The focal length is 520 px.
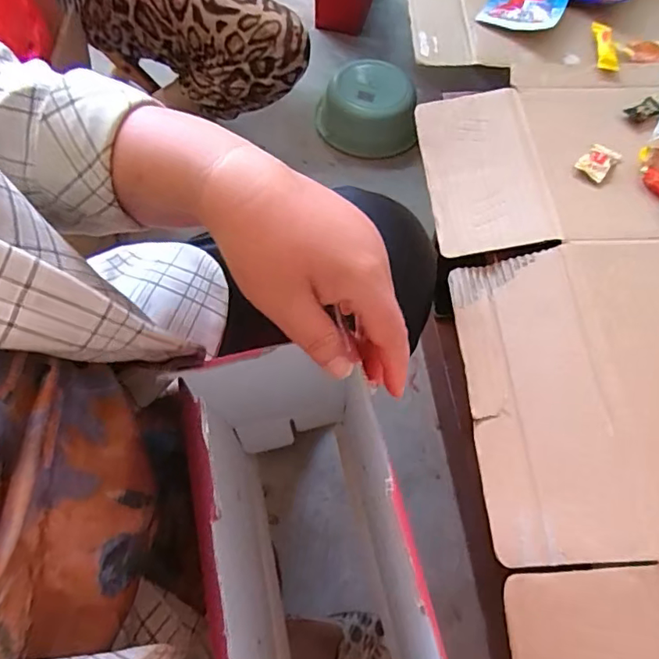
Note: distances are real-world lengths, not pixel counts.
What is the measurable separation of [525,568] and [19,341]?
364 millimetres

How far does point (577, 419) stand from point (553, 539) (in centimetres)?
9.8

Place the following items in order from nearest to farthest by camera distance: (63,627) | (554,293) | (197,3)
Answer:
(63,627)
(554,293)
(197,3)

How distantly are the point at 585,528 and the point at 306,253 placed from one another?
30.8 cm

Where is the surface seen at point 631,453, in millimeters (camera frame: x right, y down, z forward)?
(242, 98, 397)

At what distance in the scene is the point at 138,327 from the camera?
0.262m

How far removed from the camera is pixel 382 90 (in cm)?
116.4

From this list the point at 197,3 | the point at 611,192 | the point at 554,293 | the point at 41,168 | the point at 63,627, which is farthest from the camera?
the point at 197,3

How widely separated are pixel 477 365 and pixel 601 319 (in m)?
0.118

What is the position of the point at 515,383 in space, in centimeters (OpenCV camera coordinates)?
(16.8, 4.8, 45.0)

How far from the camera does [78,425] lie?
30.5 cm

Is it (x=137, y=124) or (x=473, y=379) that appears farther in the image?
(x=473, y=379)

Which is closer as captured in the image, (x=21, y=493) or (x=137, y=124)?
(x=21, y=493)

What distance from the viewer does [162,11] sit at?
79.4 cm

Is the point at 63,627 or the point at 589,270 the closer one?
the point at 63,627

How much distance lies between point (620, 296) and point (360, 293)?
0.309 m

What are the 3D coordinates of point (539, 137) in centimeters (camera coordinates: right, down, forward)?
(23.3, -21.1, 55.2)

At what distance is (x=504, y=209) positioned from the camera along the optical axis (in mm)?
519

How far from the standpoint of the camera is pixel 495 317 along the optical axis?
0.481 m

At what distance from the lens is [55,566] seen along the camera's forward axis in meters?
0.268

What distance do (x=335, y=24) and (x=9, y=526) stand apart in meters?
1.509

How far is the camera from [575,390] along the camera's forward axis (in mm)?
429

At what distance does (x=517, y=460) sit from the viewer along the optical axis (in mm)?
423
